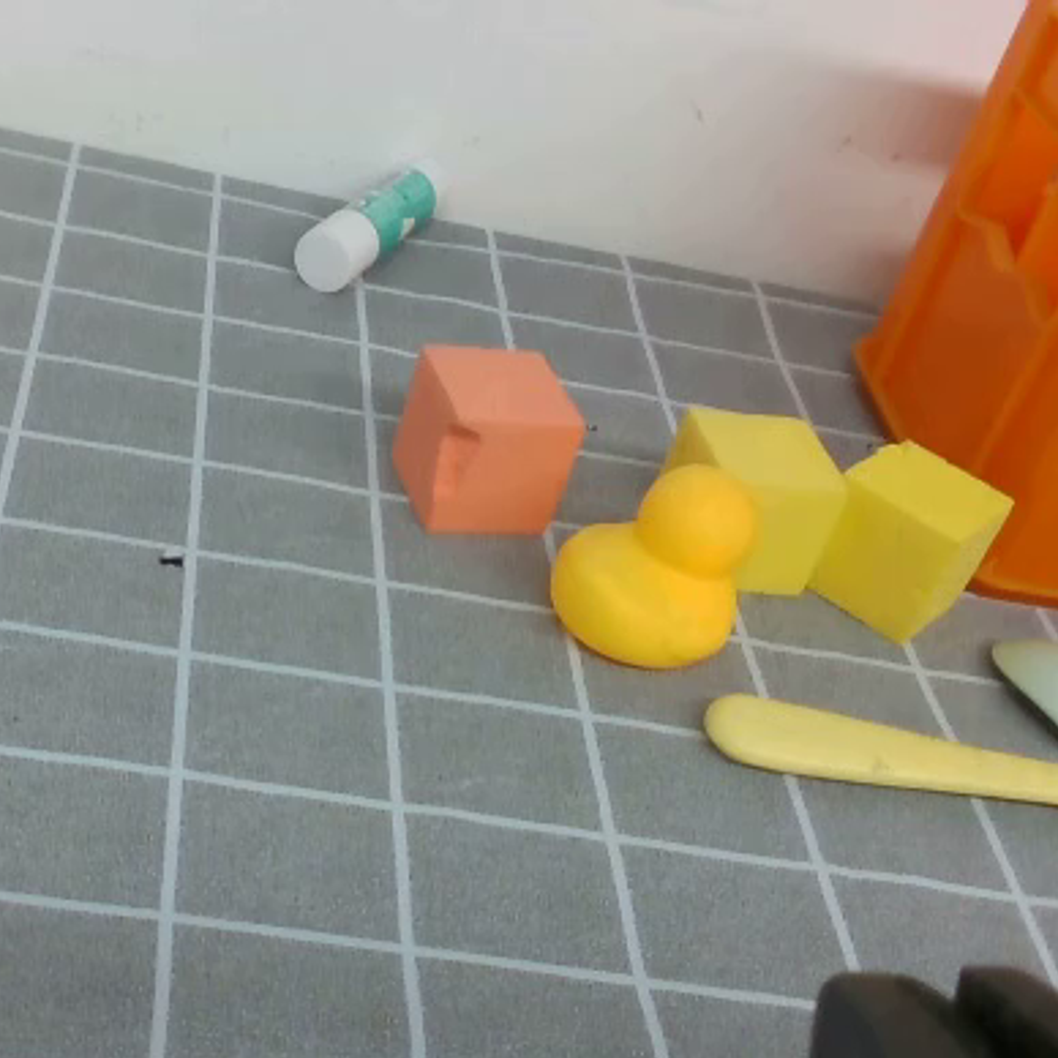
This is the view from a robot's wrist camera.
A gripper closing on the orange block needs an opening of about 5.2 cm.
